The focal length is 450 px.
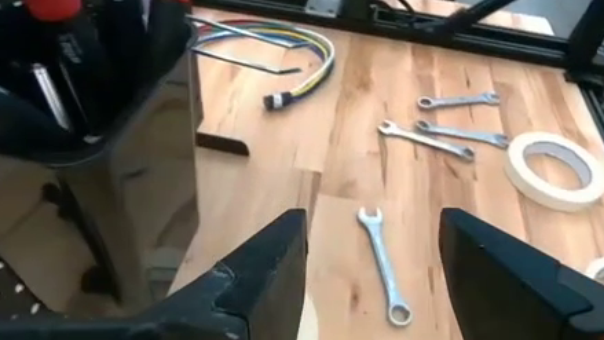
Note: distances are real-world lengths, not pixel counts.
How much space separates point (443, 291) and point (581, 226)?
0.19m

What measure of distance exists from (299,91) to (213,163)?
153mm

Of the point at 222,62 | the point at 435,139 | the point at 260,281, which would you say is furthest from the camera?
the point at 222,62

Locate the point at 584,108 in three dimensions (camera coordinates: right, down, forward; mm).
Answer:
(411, -90, 614)

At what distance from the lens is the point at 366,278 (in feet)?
1.33

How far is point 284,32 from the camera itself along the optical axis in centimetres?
68.9

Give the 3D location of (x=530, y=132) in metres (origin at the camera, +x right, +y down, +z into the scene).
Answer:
(0.302, -0.049, 0.565)

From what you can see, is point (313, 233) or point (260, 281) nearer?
point (260, 281)

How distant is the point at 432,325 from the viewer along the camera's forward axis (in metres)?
0.38

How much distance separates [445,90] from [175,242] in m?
0.48

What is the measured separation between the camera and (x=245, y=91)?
58.6 centimetres

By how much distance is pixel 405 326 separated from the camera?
373mm

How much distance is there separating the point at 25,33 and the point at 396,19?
1.979 feet

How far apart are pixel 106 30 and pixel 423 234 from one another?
34.2 cm

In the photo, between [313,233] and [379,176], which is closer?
[313,233]

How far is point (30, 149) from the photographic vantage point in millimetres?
146

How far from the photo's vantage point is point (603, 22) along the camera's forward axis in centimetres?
61.5

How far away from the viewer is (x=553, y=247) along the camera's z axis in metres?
0.44

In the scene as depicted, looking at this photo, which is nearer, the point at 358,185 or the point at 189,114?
the point at 189,114

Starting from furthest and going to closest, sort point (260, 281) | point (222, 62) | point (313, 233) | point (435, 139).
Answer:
point (222, 62)
point (435, 139)
point (313, 233)
point (260, 281)

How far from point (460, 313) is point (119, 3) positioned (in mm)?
178

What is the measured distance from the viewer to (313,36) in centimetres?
67.7

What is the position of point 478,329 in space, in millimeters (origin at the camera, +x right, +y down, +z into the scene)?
(34, 31, 85)
